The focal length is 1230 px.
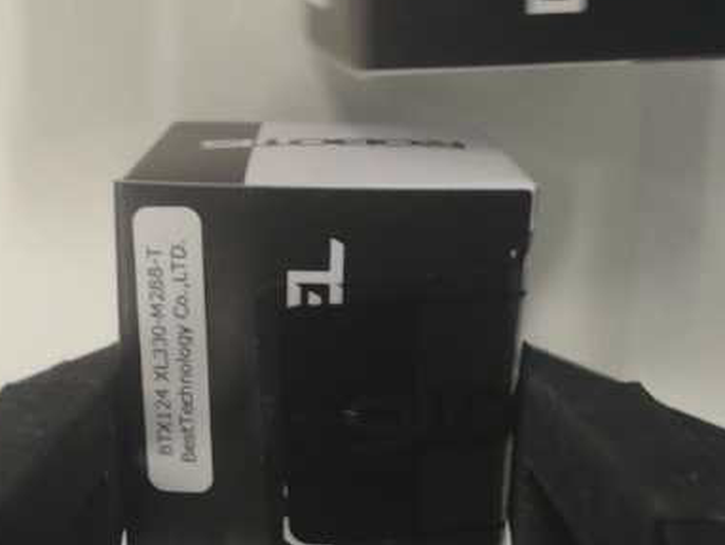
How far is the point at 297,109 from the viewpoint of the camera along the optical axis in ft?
0.643

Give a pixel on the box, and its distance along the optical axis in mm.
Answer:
(323, 430), 143 mm

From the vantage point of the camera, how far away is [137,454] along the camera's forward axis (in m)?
0.145

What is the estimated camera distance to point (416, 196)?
5.37 inches

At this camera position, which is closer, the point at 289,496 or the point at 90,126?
the point at 289,496

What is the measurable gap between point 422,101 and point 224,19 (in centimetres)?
3.3

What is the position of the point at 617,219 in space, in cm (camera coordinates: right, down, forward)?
(4.2, -0.9, 20.7)

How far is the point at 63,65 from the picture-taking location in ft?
0.620

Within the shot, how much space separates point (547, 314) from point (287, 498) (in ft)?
0.255

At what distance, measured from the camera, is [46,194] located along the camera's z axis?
193 mm

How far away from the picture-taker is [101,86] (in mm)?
191

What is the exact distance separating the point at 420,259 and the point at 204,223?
2.4 cm

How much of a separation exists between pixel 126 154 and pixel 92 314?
0.088ft

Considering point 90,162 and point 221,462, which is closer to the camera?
point 221,462

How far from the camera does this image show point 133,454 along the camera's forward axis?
14.5 centimetres

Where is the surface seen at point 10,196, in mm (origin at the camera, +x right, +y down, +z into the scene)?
(-56, -12, 193)

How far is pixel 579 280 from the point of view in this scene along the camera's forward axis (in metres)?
0.209
